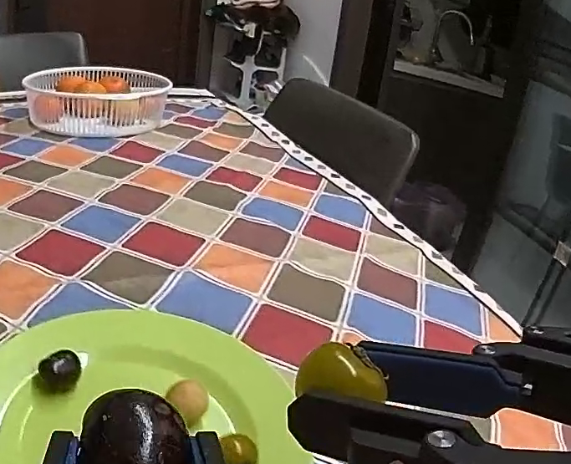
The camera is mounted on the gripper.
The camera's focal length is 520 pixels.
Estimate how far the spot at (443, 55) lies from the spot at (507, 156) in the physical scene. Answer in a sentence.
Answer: They're about 1.66 metres apart.
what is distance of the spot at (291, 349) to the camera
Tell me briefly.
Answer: Estimated at 0.40 metres.
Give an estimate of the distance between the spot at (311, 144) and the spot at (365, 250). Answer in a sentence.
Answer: My estimate is 0.33 metres.
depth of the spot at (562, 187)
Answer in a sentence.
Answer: The spot at (562, 187) sits about 1.31 metres away.
